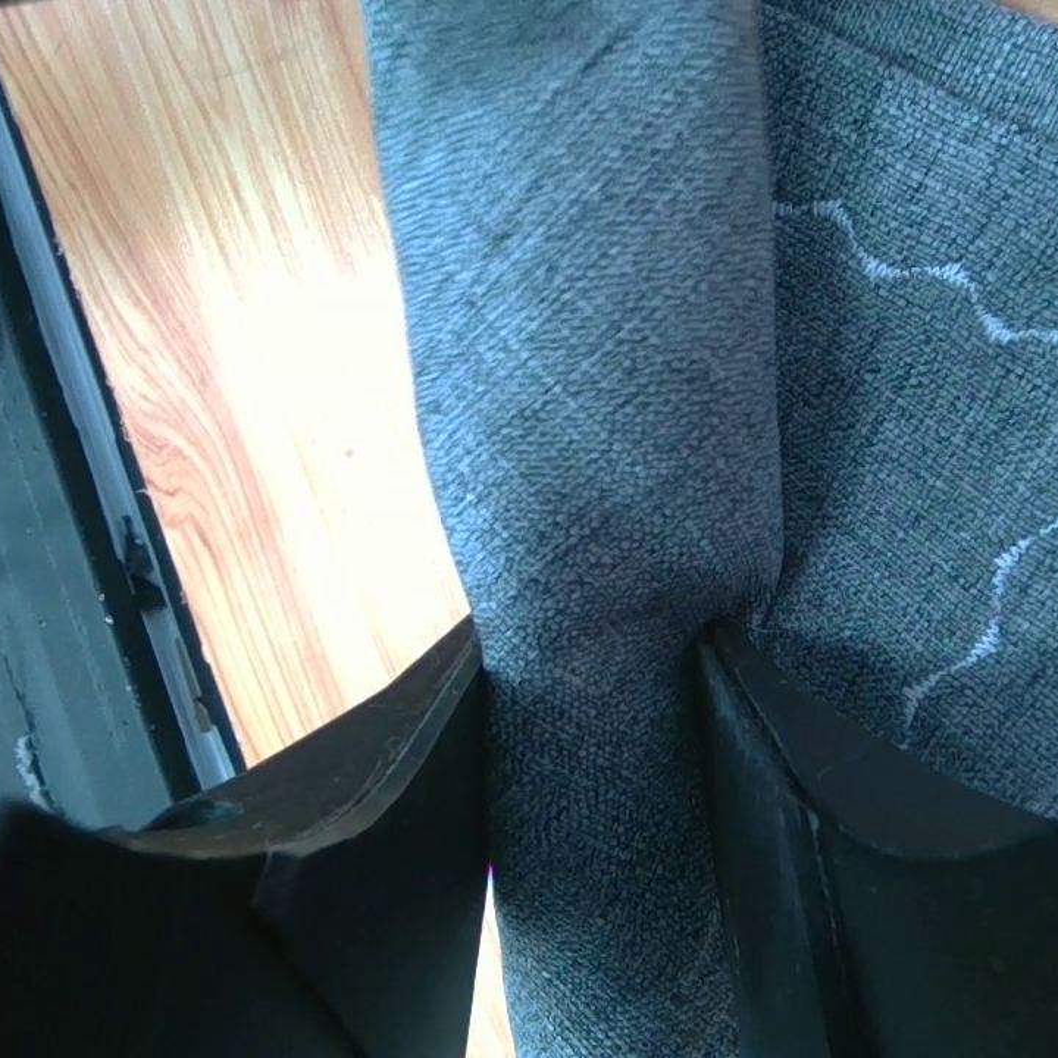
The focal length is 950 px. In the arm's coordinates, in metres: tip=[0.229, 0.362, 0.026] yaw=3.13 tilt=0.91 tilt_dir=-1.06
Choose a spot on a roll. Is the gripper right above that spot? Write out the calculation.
Roll: at (589, 331)
Where the gripper would land: (648, 619)
Gap right in the image: about 0.014 m, after correcting for the viewing angle (in raw pixels, the point is left of the landing spot)
Gap up in the image: about 0.044 m
Image right, in the arm's axes = (cos(yaw), sin(yaw)) = (cos(3.13), sin(3.13)) = (-1.000, 0.012)
Image up, in the arm's axes = (-sin(yaw), cos(yaw)) = (-0.012, -1.000)
Move = gap right * image right + gap up * image up = 0.014 * (-1.000, 0.012) + 0.044 * (-0.012, -1.000) = (-0.015, -0.044) m
Target = tip + move = (0.229, 0.362) + (-0.015, -0.044) = (0.214, 0.318) m
Distance to move = sqrt((-0.015)^2 + (-0.044)^2) = 0.046 m
Lined up (within 0.02 m)? 0.046 >= 0.02, so no
